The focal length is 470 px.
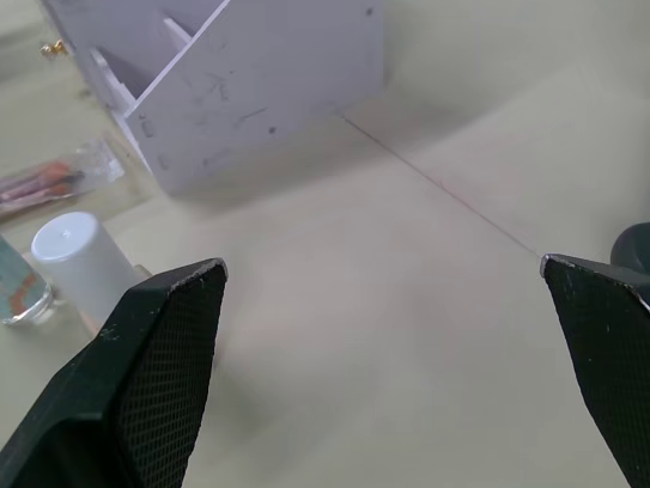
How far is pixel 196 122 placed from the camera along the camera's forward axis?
0.986 ft

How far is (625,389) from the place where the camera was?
0.071m

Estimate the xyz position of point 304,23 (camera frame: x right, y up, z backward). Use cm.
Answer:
(-1.3, 14.3, -29.8)

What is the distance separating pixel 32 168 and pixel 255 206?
0.603 feet

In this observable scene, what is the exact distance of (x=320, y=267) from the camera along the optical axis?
272 millimetres

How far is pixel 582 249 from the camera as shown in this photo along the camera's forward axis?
0.844 feet

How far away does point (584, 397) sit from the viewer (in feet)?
0.279

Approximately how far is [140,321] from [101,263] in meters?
0.115

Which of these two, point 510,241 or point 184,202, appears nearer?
point 510,241

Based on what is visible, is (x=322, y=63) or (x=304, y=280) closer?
(x=304, y=280)

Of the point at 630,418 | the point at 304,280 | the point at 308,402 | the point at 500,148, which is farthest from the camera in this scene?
the point at 500,148

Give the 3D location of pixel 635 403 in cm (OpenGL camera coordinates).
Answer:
(4.7, -2.4, -6.9)

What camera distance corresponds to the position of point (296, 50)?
0.309 metres

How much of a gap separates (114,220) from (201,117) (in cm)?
9.0

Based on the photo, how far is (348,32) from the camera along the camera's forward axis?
0.326 metres

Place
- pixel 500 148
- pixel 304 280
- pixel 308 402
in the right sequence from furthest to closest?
pixel 500 148
pixel 304 280
pixel 308 402

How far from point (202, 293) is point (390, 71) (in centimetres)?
34.6

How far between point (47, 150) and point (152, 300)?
36.3 centimetres

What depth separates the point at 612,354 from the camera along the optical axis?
74mm

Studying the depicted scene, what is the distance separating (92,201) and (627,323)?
1.091 ft

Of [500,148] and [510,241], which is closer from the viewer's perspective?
[510,241]

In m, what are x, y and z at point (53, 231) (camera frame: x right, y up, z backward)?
(-0.093, 0.004, -0.164)

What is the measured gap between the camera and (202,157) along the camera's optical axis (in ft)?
1.054
